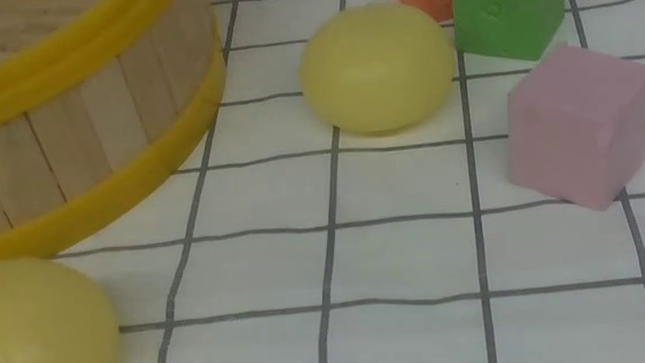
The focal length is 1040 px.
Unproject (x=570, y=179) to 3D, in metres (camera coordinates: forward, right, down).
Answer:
(0.320, 0.077, -0.001)

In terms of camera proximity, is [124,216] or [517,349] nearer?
[517,349]

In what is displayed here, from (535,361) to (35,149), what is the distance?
166 mm

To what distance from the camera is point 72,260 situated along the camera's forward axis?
34.9cm

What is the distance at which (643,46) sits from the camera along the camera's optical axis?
0.38 metres

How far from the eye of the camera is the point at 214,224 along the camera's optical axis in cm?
35.0

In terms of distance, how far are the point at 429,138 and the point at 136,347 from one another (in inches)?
4.90

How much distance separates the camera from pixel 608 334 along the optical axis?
11.07 inches

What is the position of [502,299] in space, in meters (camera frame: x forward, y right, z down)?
(0.299, 0.052, 0.034)

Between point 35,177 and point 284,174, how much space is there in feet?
0.26

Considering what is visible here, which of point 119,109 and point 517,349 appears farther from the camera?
point 119,109

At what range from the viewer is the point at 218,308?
318mm

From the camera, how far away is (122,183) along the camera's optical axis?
35.7 centimetres

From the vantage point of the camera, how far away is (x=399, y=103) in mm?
359

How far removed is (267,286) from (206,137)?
8.7 centimetres

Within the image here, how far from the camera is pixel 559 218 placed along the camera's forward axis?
321 millimetres

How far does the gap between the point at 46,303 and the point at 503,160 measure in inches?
6.01

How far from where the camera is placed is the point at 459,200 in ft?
1.10

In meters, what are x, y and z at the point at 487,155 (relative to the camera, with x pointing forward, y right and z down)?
(0.351, 0.056, -0.009)

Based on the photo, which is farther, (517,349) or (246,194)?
(246,194)

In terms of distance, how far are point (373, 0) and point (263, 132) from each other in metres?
0.09
